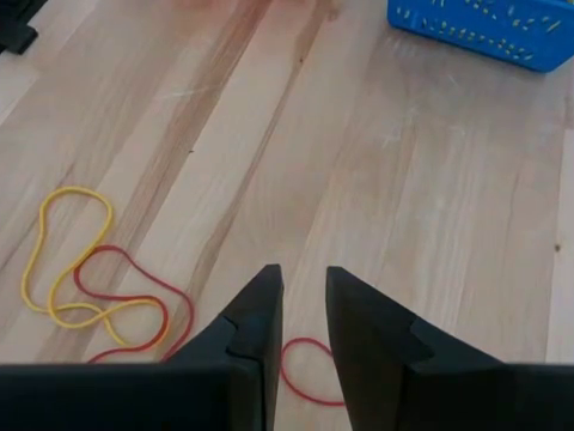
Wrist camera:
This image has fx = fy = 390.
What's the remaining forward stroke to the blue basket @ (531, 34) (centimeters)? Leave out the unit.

18.7

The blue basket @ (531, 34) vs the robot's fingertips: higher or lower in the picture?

higher

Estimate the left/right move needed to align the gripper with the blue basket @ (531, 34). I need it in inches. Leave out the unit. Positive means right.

6.4

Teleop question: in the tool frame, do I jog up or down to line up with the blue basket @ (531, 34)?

up

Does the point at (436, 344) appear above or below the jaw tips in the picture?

below

